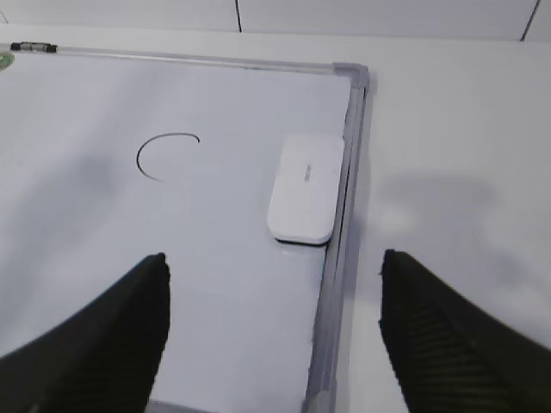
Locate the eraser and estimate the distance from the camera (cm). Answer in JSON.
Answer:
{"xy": [306, 188], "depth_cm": 40.1}

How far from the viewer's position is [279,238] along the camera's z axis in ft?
1.23

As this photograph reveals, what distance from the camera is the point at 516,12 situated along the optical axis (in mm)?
516

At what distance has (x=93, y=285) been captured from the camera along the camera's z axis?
36.6 cm

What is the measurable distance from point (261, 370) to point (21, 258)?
0.803 feet

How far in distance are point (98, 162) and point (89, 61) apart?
0.19 metres

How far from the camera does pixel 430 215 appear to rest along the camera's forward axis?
39.1cm

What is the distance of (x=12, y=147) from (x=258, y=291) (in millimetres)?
336

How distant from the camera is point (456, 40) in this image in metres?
0.55

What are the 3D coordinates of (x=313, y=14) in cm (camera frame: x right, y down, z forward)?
(4.9, -23.7, 56.9)

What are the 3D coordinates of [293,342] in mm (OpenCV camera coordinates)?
(12, 114, 320)

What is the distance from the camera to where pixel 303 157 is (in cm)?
43.1

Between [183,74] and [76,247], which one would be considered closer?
[76,247]

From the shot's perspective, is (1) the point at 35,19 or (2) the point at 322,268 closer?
(2) the point at 322,268

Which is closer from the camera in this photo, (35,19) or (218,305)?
(218,305)

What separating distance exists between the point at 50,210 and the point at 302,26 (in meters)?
0.39

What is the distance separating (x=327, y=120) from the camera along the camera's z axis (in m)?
0.47

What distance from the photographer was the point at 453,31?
0.55 metres
